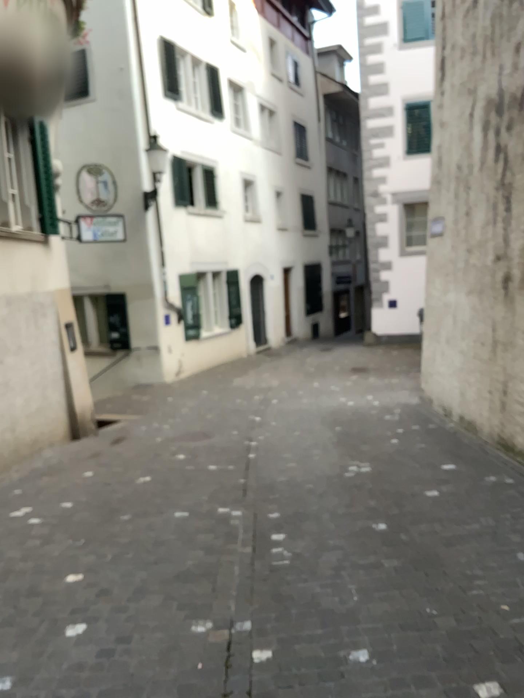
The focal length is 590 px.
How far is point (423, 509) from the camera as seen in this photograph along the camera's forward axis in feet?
13.8

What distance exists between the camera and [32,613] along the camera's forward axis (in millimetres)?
2992

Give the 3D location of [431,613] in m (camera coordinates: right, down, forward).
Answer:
(0.79, 1.27, 2.74)

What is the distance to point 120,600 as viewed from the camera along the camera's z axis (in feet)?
10.2

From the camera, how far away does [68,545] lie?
3.95 m

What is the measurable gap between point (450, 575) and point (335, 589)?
620mm

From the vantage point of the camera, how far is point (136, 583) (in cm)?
331

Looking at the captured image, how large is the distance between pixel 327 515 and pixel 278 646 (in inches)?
68.9

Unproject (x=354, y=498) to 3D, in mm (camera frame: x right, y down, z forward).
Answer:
(733, 1231, 4586)

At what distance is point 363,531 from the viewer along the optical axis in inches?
153

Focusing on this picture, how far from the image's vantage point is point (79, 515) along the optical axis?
15.1ft

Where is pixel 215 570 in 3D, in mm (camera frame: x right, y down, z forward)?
(-267, 1348, 3465)

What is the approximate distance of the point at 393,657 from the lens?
2.41 metres

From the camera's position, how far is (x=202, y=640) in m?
2.67
